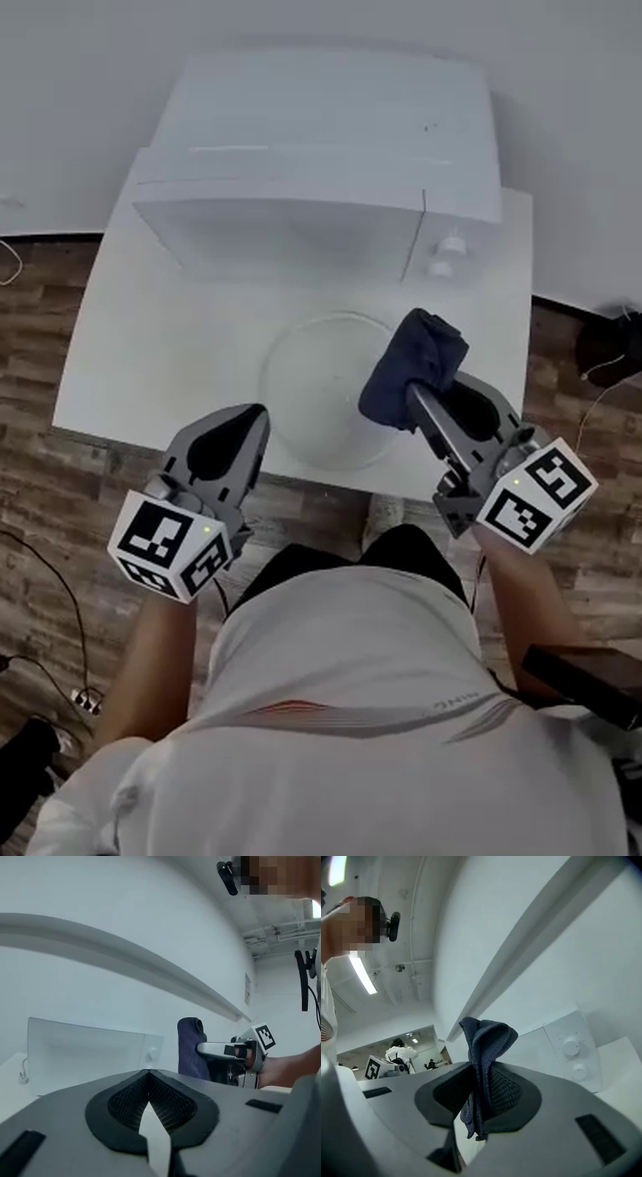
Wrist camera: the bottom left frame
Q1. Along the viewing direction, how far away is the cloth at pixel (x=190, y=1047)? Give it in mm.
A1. Roughly 219 mm.

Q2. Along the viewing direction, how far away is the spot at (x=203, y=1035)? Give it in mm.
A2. Roughly 243 mm.

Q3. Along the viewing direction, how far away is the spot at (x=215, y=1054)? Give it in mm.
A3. Roughly 203 mm.

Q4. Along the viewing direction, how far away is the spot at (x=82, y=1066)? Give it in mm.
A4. Roughly 261 mm.

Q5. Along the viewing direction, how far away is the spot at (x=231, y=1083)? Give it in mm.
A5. Roughly 204 mm.

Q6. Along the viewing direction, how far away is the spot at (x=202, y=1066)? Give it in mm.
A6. Roughly 205 mm.

